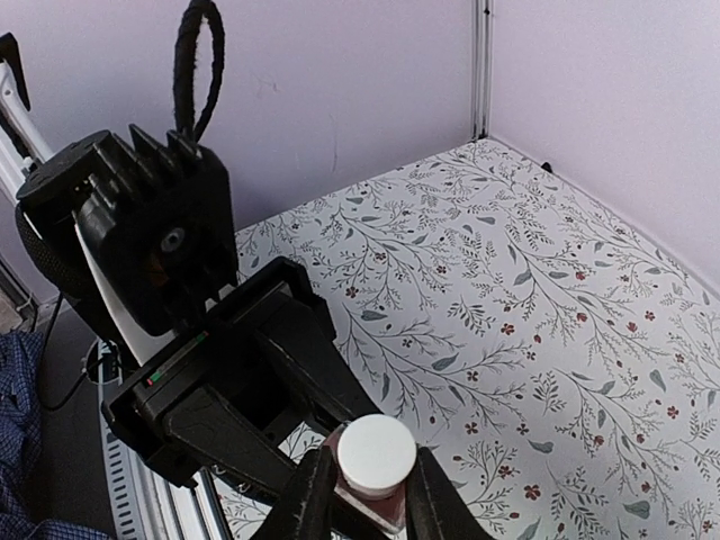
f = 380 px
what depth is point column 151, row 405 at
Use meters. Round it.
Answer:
Roughly 0.11 m
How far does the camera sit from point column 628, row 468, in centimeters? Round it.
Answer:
Roughly 29 cm
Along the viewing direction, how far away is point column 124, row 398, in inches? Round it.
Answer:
Roughly 4 in
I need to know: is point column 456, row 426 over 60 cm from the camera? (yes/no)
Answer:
No
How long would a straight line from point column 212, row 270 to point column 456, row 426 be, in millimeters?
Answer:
Roughly 341 mm
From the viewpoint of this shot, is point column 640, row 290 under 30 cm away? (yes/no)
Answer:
No
